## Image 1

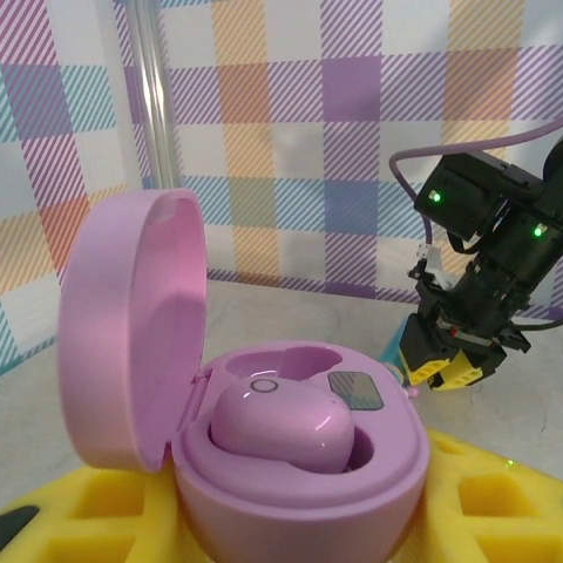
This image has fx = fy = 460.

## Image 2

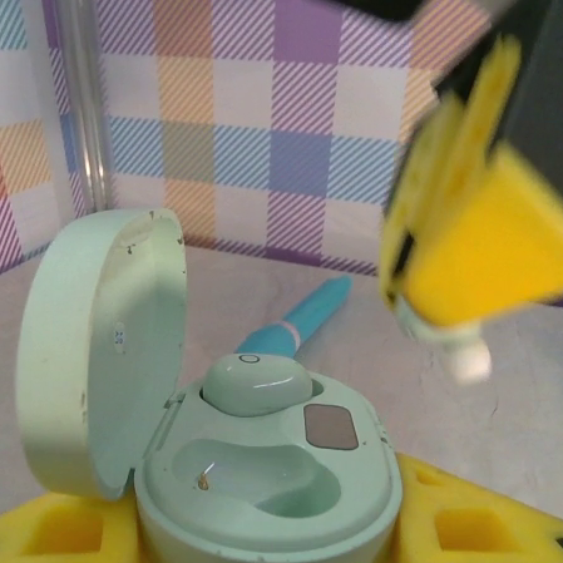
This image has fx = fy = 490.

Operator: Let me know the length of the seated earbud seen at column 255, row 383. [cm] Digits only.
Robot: 2.0
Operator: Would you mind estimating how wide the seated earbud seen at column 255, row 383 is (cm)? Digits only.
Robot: 1.1
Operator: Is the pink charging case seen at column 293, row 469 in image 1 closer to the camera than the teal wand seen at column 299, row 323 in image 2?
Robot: Yes
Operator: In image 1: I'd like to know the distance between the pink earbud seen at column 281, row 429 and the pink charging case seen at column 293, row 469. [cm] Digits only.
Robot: 0.6
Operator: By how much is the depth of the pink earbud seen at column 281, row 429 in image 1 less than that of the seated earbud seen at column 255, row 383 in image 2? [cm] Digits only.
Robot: 2.3
